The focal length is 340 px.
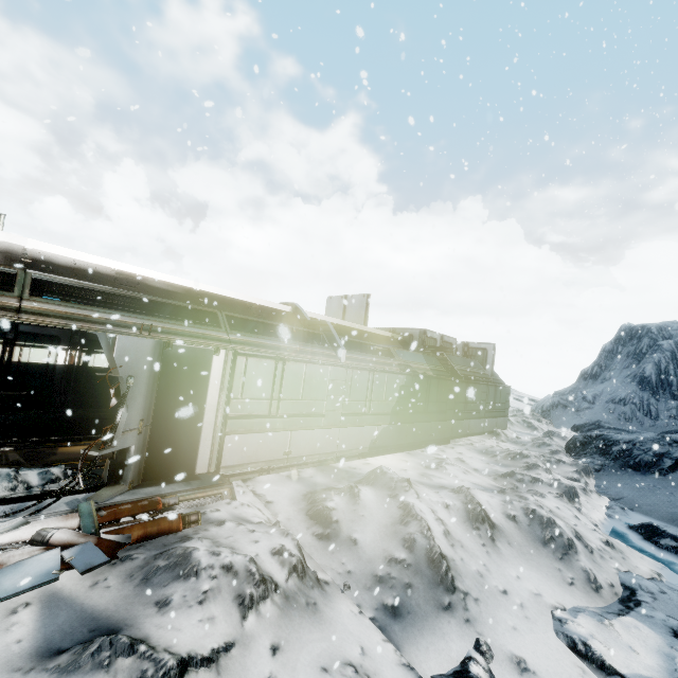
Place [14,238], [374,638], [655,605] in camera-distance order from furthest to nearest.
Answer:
[14,238] > [655,605] > [374,638]

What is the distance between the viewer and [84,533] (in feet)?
15.1

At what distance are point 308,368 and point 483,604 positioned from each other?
19.3 feet

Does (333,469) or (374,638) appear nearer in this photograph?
(374,638)

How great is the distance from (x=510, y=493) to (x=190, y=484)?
805 cm

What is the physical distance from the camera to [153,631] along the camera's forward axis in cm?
342

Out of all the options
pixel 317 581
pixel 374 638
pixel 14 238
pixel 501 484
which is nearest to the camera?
pixel 374 638

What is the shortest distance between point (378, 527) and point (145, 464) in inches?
183

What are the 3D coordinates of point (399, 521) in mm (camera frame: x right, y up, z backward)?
(1211, -3634, -6742)

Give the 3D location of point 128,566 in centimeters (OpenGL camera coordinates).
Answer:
(-269, -291, -434)

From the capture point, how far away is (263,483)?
25.4 feet

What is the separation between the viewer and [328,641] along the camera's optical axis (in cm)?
419

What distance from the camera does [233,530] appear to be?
205 inches

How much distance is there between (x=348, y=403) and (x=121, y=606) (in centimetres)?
701

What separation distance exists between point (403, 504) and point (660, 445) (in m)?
16.9

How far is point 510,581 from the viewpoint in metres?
6.17

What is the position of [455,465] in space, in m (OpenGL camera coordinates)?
(3.84, -4.19, -11.21)

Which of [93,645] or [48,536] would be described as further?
[48,536]

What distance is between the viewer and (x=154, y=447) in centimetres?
655

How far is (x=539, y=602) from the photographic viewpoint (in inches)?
231

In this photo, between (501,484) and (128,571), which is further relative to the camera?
(501,484)

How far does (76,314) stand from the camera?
5922mm

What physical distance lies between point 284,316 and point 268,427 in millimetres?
4433
